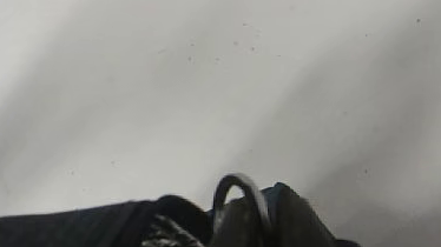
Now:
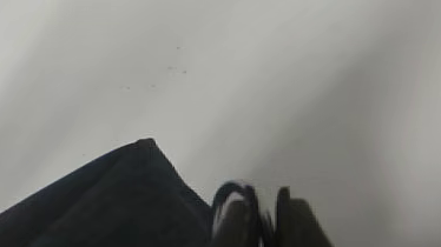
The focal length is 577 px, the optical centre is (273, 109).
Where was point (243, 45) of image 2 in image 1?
[310, 22]
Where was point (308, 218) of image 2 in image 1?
on the gripper
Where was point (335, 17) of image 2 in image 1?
[411, 4]
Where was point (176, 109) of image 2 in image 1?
[234, 80]
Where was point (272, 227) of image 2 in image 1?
on the gripper
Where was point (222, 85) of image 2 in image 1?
[285, 60]
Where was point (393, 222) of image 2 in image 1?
out of view
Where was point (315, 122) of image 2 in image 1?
[386, 105]
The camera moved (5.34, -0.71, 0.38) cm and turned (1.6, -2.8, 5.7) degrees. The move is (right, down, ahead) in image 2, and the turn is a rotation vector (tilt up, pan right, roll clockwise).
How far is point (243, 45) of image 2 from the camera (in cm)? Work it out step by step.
Match in image 1: (310, 22)
Lens distortion: small
Without the rotation = (310, 22) rotated by (-1.6, 2.8, -5.7) degrees = (330, 33)
Disparity in x = 330 − 243 = 87 px
Pixels from centre = 330 − 273 = 57 px
Depth = (focal length × move right − pixels from centre × move ahead) ÷ disparity = (577 × 5.34 − 57 × 0.38) ÷ 87 = (3081.18 − 21.66) ÷ 87 = 3059.52 ÷ 87 = 35.2 cm
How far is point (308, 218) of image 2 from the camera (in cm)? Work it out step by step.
Match in image 1: it moves with the camera, so can't triangulate
Depth by eye ≈ 10.6 cm
